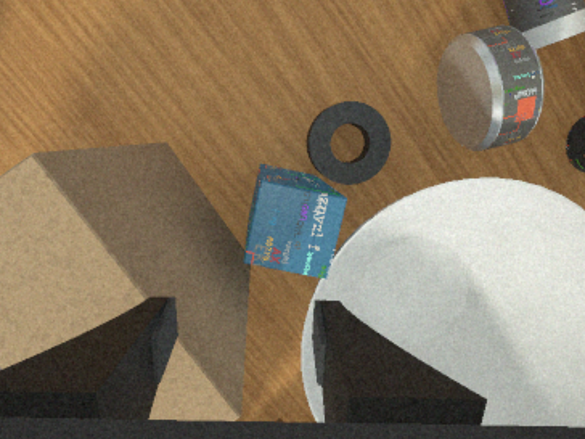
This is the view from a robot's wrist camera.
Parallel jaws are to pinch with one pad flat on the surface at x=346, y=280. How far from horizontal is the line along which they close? About 39°
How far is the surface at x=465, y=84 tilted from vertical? About 0°
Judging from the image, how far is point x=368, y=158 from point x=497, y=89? About 10.2cm
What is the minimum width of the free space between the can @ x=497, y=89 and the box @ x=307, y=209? About 11.3cm
